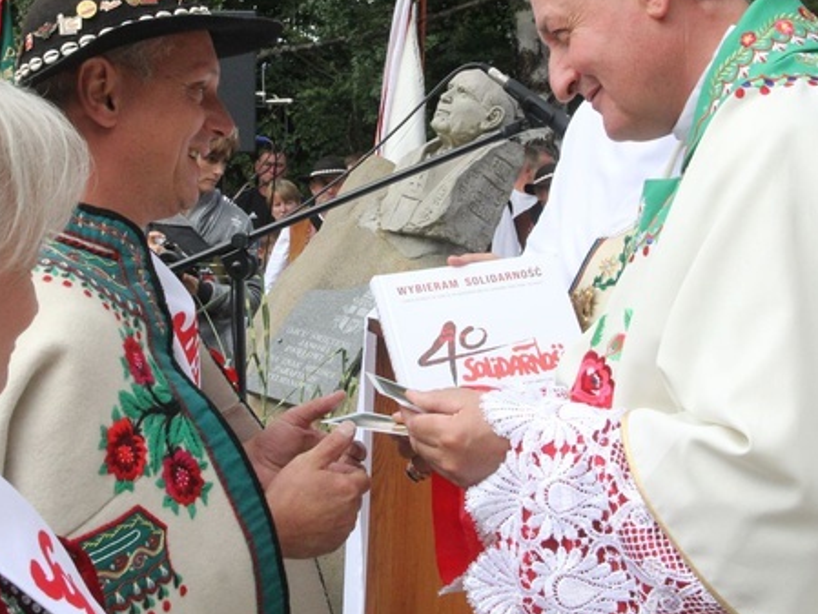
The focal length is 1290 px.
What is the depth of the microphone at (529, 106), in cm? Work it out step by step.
Opposite edges: (487, 73), (568, 123)
Physical span across the line of sight ≈ 24.2 cm
Span in the image = √((568 − 487)² + (123 − 73)²) = 95 px
Distance from the camera = focal length × physical span / span in the image = 1290 × 24.2 / 95 = 328.6 cm
